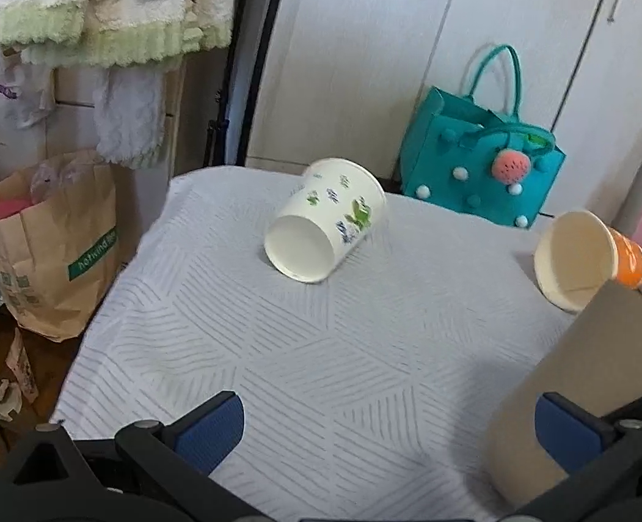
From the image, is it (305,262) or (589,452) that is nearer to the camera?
(589,452)

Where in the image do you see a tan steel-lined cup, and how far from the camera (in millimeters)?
(587,389), 150 millimeters

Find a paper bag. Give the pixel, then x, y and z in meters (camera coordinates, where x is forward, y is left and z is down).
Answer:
(49, 247), at (0.770, 0.529, -0.033)

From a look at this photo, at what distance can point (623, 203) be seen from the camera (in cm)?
109.4

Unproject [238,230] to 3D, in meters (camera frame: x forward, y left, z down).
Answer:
(0.345, 0.063, -0.023)

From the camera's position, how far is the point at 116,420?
187mm

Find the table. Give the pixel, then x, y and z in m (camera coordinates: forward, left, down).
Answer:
(281,365), at (0.244, 0.022, 0.056)

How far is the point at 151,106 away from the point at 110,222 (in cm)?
27.1

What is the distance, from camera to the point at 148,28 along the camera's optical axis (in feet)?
1.713

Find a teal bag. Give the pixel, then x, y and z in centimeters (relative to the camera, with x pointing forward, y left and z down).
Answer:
(480, 168), at (80.4, -29.3, -17.7)

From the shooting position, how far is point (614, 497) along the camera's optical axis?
6.0 cm

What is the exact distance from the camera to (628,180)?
1049 mm

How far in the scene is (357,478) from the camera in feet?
0.626

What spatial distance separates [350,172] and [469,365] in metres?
0.159

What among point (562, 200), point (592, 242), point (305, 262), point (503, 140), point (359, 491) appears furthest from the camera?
point (562, 200)

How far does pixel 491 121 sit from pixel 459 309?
66.9 cm

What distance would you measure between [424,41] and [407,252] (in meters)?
0.656

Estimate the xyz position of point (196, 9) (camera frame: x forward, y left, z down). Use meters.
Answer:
(0.716, 0.237, -0.453)

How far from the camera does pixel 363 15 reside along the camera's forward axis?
806mm

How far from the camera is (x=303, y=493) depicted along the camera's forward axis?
0.586ft

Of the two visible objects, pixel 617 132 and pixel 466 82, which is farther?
pixel 617 132

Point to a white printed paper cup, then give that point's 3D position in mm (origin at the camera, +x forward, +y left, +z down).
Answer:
(324, 229), at (285, -2, -20)
